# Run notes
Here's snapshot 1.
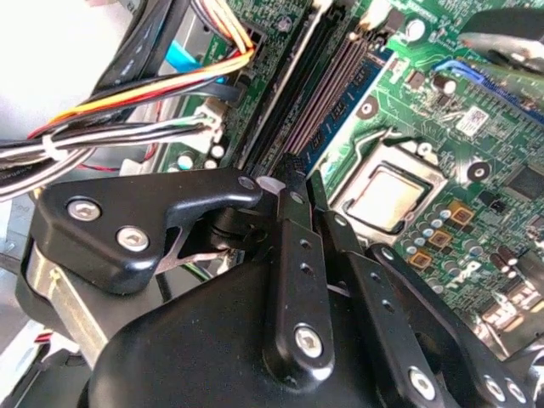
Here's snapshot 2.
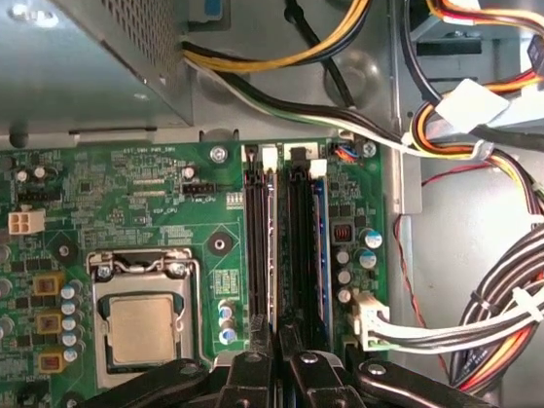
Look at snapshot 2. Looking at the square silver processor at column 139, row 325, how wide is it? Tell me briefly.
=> Close to 0.032 meters.
